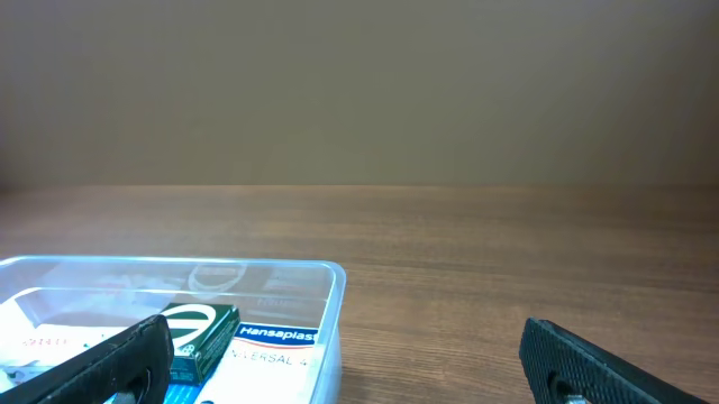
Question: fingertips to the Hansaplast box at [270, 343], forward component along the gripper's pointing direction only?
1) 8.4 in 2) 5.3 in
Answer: 2)

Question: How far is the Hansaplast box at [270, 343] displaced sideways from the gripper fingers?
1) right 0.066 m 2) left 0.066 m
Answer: 2)

